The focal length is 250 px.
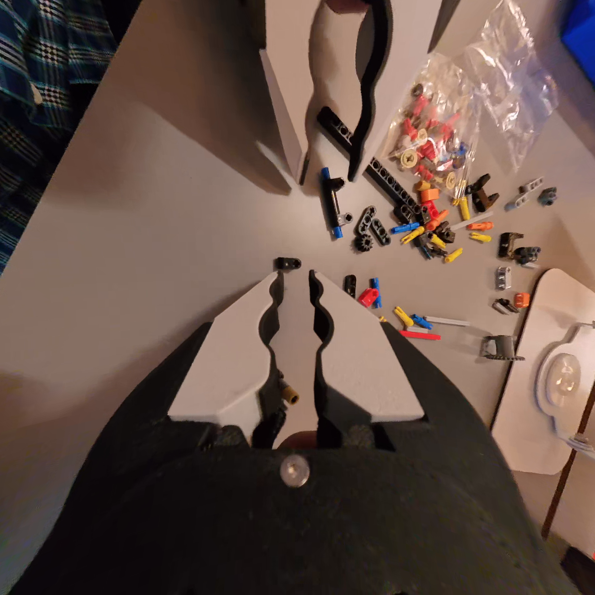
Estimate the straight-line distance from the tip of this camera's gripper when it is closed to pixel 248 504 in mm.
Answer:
120

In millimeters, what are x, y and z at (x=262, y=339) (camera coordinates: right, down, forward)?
(-13, 16, 92)

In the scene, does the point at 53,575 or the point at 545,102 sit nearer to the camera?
the point at 53,575

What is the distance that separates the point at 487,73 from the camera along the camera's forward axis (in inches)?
8.10

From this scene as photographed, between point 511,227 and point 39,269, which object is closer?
point 39,269

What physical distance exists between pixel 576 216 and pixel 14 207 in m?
0.533

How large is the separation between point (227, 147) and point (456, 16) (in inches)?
8.72

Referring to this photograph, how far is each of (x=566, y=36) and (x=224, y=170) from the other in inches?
14.11

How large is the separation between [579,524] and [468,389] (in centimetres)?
34.6

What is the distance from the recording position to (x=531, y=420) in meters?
0.284

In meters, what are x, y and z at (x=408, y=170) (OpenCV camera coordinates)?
(0.088, -0.101, 0.198)

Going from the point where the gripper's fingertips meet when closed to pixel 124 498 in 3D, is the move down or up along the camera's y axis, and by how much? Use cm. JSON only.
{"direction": "down", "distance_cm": 5.1}

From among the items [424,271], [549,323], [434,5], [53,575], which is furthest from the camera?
[549,323]

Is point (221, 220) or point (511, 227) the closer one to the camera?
point (221, 220)

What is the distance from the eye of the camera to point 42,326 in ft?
0.423

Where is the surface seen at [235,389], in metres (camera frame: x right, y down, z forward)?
(-0.017, 0.026, 0.069)

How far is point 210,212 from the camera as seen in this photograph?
0.499 ft

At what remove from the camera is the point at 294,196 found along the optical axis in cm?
16.9

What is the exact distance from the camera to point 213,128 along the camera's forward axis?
14.8cm

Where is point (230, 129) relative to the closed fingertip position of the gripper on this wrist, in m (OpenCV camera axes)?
(-0.041, -0.087, -0.001)

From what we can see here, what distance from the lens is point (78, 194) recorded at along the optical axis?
129mm

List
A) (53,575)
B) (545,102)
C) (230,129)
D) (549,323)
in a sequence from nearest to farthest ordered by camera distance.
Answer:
1. (53,575)
2. (230,129)
3. (545,102)
4. (549,323)

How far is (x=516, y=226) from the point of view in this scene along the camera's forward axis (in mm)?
250

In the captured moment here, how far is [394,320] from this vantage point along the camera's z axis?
0.208m

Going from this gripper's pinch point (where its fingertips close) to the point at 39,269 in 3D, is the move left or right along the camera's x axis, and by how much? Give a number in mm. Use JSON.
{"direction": "left", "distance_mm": 131}

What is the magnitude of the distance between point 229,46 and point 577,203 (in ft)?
1.251

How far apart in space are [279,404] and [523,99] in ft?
1.107
